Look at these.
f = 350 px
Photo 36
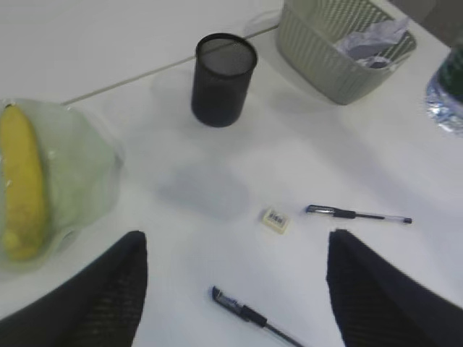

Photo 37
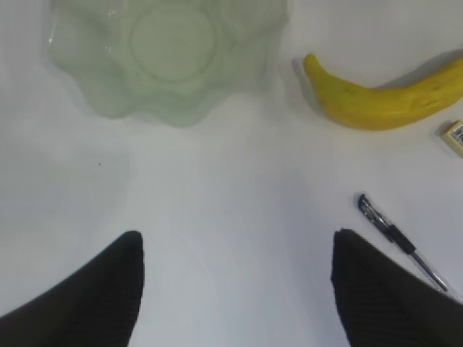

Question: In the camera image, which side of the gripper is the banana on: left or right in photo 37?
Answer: right

